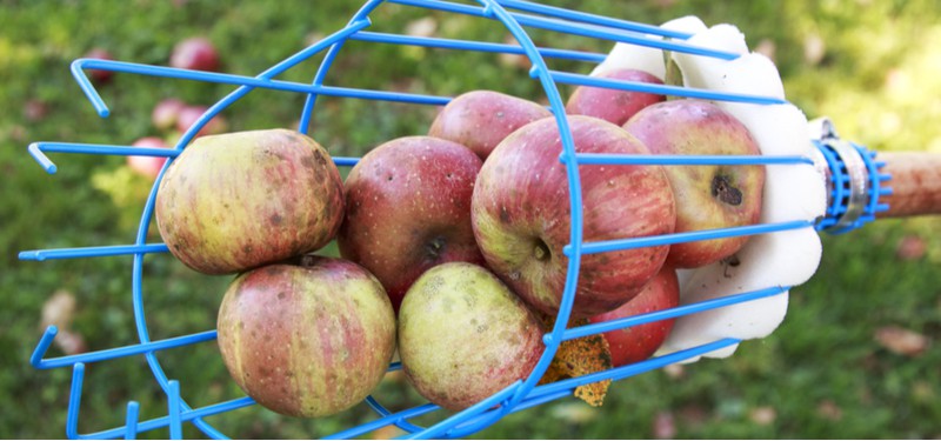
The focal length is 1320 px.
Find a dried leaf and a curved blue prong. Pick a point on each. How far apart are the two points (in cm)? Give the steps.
Dried leaf: at (580, 363), depth ≈ 50.3 cm
Curved blue prong: at (88, 85), depth ≈ 47.8 cm
Gap in the image plane ≈ 20.7 cm
Depth gap = 50.3 - 47.8 = 2.5 cm
Straight-line distance = √(gap in the image plane² + depth gap²) = √(20.7² + 2.5²) = 20.9 cm
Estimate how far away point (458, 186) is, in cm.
52.4
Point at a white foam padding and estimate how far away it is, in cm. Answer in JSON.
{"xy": [778, 191], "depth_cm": 52.6}
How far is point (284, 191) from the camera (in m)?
0.484
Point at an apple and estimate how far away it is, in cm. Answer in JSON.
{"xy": [545, 216], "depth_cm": 47.4}
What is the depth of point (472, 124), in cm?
55.5
